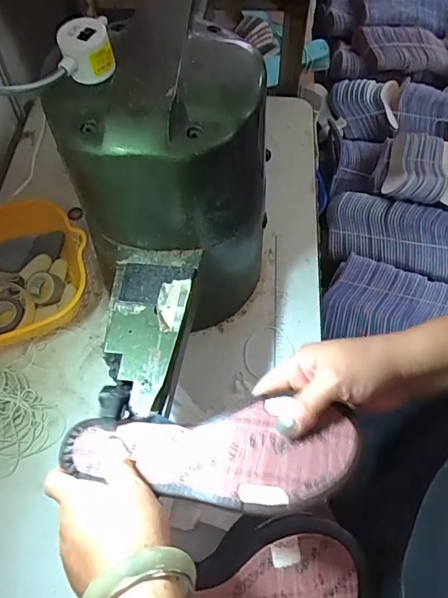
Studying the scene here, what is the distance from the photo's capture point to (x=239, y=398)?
1.882 feet

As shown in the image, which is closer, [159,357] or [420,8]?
[159,357]

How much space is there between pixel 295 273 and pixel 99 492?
1.435ft

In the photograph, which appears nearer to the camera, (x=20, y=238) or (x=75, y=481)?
(x=75, y=481)

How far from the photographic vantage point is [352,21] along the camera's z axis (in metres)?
1.802

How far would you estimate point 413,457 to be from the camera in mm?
436

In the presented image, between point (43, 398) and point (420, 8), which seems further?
point (420, 8)

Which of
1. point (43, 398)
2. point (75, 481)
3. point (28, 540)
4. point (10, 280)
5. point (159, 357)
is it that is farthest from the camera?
point (10, 280)

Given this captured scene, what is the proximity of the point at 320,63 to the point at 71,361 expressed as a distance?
3.456 feet

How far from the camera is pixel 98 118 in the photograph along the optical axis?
0.374m

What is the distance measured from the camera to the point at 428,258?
122.5cm

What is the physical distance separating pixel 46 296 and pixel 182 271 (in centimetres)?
27.3

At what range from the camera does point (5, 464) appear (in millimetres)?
552

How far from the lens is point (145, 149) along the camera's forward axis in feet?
1.196

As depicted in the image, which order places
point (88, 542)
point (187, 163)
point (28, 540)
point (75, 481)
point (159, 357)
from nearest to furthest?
point (88, 542)
point (75, 481)
point (187, 163)
point (159, 357)
point (28, 540)

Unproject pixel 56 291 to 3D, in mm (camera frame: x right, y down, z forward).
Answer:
(-237, -11, 638)

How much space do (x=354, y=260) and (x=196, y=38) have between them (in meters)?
0.886

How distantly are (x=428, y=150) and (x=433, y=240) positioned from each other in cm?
29.4

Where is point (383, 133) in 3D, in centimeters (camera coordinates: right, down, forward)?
(52.6, -54.5, 148.7)

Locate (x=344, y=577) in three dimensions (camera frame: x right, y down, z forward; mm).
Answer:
(107, 248, 403)

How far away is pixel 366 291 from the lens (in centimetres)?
116.6

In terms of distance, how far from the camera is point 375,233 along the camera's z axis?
129.6 centimetres

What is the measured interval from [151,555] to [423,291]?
106.1 cm
